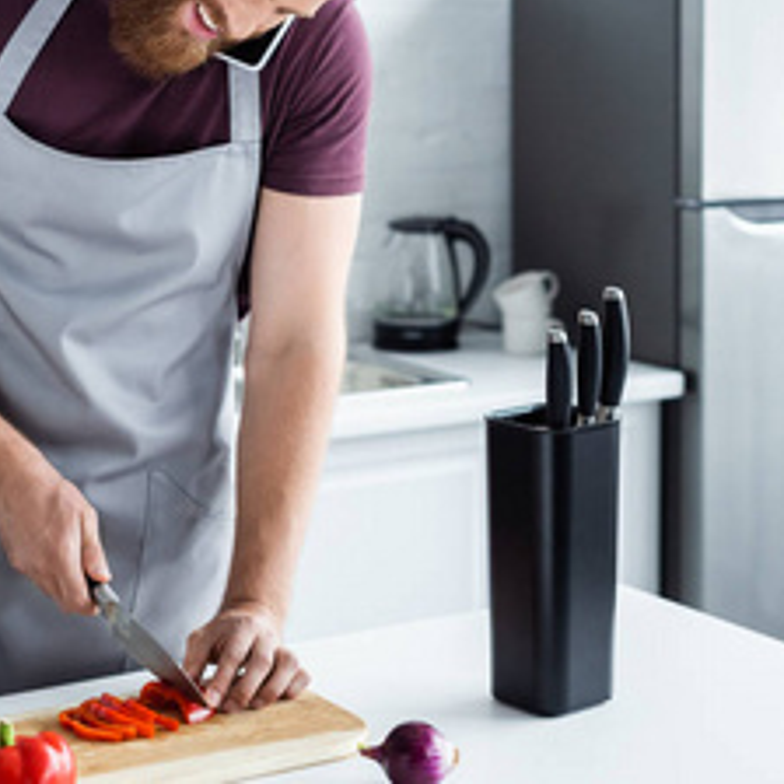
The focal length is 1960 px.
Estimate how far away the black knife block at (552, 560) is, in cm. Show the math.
Edge pixels: (544, 407), (544, 717)
Real size ≈ 25.5 cm
Size in the image = 717 - 407 = 310 px
Depth = focal length · real size / size in the image = 1960 · 25.5 / 310 = 161.2 cm
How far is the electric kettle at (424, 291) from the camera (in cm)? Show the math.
Edge pixels: (431, 215), (431, 352)
Real size ≈ 25.1 cm
Size in the image = 352 - 215 = 137 px
Depth = focal length · real size / size in the image = 1960 · 25.1 / 137 = 359.1 cm
